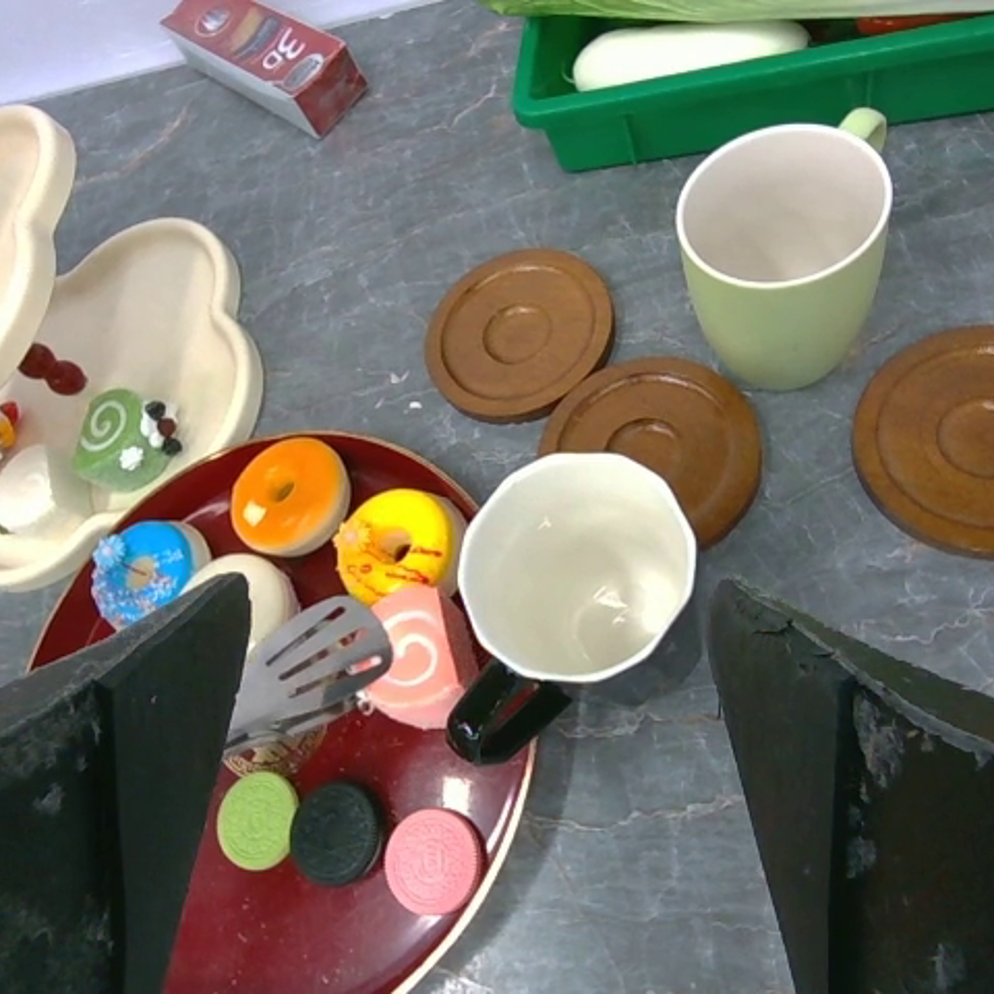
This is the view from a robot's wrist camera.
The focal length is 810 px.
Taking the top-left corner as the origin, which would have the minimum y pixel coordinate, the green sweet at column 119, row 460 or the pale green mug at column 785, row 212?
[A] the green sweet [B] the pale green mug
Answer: [B]
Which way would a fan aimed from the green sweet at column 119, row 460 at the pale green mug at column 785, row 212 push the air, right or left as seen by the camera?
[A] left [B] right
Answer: [B]
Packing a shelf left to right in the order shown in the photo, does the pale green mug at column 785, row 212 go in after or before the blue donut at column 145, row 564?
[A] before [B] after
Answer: [B]
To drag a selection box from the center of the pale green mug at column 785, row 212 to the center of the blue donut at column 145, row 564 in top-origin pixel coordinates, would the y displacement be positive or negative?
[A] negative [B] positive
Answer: [B]
